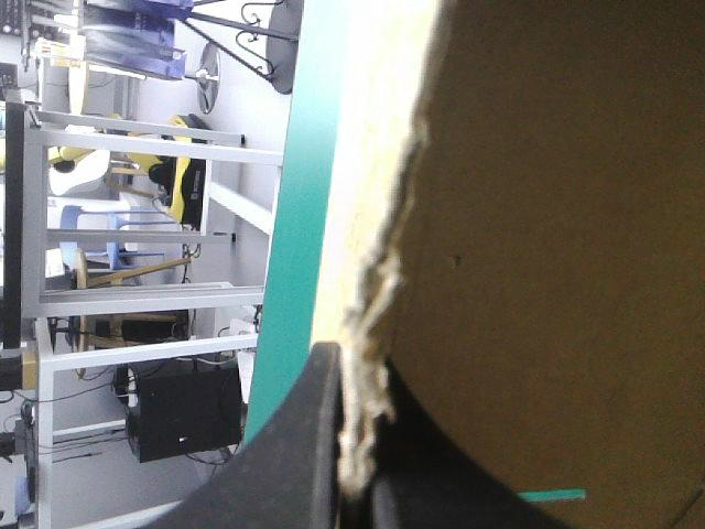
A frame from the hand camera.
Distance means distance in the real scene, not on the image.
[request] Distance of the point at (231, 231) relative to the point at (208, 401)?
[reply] About 3.8 ft.
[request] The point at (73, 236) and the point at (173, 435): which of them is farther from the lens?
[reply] The point at (73, 236).
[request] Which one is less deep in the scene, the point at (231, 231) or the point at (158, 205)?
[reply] The point at (231, 231).
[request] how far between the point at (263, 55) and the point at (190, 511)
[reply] About 9.4 ft.
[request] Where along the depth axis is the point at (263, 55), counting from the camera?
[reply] About 9.0 ft.
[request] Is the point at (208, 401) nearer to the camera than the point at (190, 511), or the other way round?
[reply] The point at (190, 511).
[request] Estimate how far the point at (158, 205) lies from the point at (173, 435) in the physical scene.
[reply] About 6.4 ft.
